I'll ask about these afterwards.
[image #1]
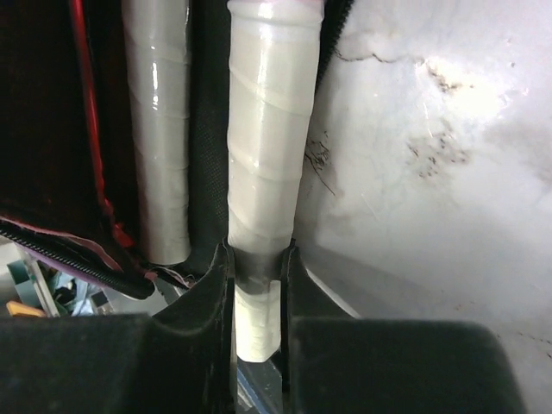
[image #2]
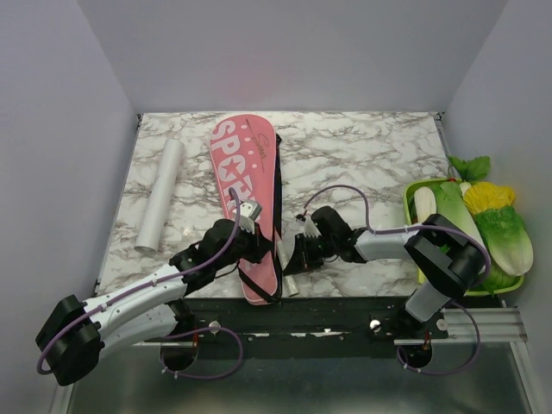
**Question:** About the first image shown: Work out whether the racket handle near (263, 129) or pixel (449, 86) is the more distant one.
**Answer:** The racket handle near (263, 129), by depth.

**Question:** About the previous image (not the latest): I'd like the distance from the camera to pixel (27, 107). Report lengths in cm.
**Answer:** Estimated at 13.7 cm.

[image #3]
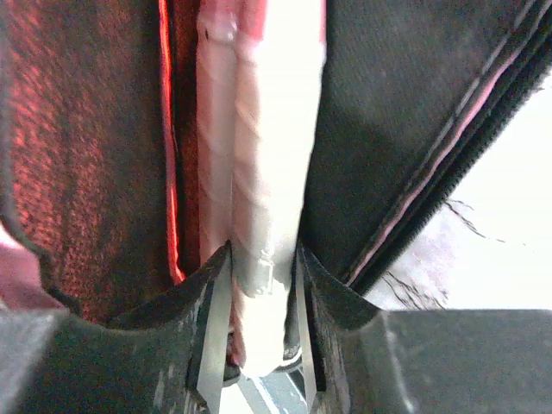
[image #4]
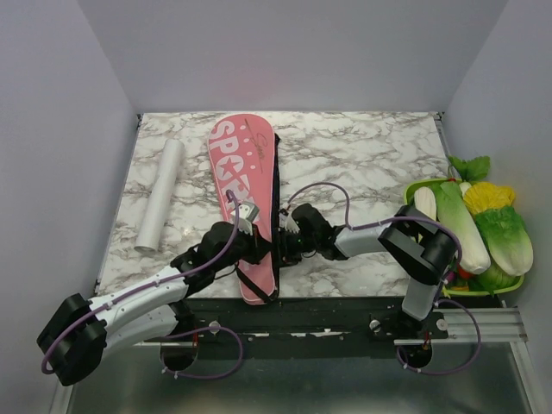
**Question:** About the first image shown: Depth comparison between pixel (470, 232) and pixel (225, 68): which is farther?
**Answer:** pixel (225, 68)

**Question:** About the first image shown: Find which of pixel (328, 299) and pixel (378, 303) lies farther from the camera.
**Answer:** Pixel (378, 303) is more distant.

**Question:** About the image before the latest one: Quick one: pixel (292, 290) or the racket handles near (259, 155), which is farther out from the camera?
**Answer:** Farther: pixel (292, 290)

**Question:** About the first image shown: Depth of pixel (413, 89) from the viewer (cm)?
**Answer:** About 8.8 cm.

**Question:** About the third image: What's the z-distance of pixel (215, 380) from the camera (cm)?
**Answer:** Close to 11.2 cm.

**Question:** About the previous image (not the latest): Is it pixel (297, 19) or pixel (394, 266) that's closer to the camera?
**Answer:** Pixel (297, 19) sits closer.

